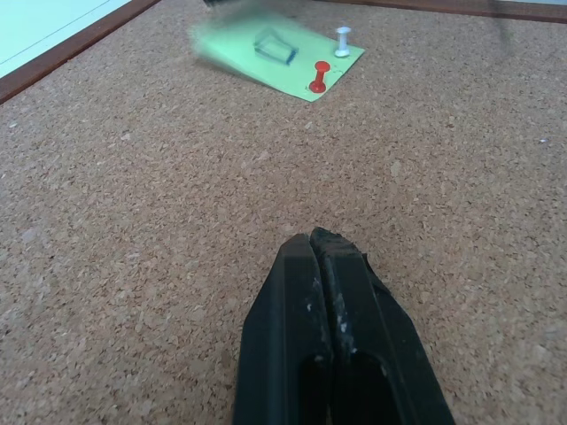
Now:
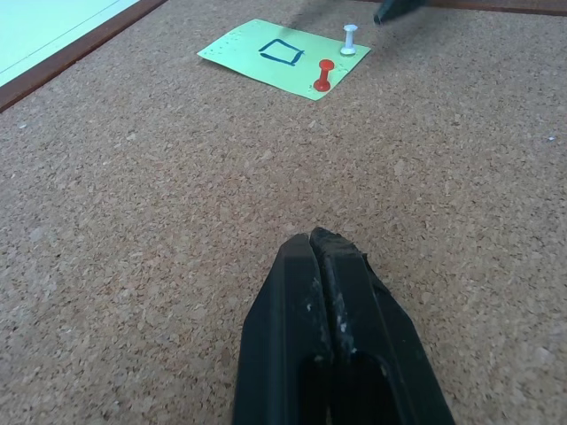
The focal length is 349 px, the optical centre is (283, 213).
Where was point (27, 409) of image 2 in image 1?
[21, 415]
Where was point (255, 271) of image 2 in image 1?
[254, 272]
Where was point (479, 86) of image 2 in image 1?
[472, 89]
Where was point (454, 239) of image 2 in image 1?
[451, 239]
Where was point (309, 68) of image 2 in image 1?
[304, 69]
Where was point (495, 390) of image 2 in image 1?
[495, 388]
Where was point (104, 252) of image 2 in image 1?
[99, 253]
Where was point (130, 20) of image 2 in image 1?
[123, 20]
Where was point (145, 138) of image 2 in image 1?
[140, 138]
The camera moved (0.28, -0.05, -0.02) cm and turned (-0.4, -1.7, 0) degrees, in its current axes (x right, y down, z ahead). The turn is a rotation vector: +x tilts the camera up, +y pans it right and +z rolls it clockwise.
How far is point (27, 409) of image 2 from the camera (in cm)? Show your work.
In image 1: (21, 415)
Lens distortion: small
Without the rotation = (21, 415) rotated by (0.4, 1.7, 0) degrees = (38, 408)
Disparity in x = 38 − 27 = 11 px
Pixels from centre = 38 − 283 = -245 px
Depth = (focal length × move right − pixels from centre × move ahead) / disparity = (349 × 0.28 − (-245) × (-0.02)) / 11 = (97.72 − 4.9) / 11 = 92.82 / 11 = 8.4 cm
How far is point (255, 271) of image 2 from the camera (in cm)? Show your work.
In image 1: (254, 272)
Lens distortion: small
Without the rotation = (254, 272) rotated by (0.4, 1.7, 0) degrees = (264, 269)
Disparity in x = 264 − 255 = 9 px, too small to triangulate
Depth by eye ≈ 10.3 cm
